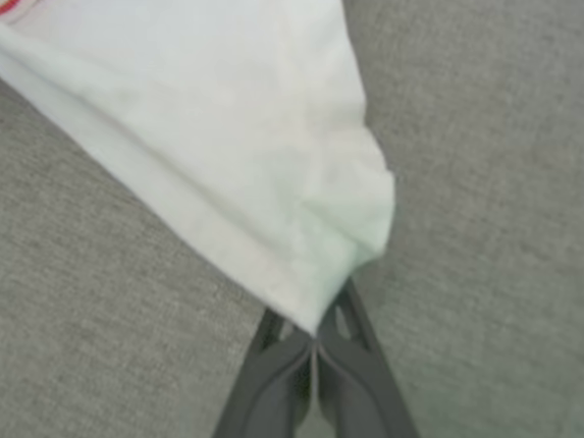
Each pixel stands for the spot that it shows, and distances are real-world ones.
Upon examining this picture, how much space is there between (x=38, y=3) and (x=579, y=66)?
0.174 meters

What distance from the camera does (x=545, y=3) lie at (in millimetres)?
172

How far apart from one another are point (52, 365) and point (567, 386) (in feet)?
0.425

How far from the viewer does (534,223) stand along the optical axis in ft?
0.458

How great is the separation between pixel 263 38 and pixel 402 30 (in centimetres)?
4.6

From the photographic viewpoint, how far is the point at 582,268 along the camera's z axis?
134mm

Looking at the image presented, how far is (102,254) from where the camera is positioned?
130 mm

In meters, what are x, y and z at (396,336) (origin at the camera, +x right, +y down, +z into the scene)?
(0.027, 0.030, 0.126)

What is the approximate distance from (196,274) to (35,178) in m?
0.053

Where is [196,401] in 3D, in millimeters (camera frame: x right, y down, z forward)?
(-23, 45, 119)

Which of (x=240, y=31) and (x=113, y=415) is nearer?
(x=113, y=415)

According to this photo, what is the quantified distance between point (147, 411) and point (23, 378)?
32 millimetres

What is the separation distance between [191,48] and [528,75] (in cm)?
10.6

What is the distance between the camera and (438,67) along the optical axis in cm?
15.8

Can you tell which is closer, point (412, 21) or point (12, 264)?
point (12, 264)

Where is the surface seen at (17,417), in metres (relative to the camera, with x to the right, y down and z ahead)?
(-0.066, 0.048, 0.117)

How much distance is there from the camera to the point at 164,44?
15.1cm

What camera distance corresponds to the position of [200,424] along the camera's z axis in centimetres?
11.8

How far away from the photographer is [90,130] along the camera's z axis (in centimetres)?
14.2

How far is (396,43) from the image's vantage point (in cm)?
16.0

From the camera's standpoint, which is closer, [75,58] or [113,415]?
[113,415]
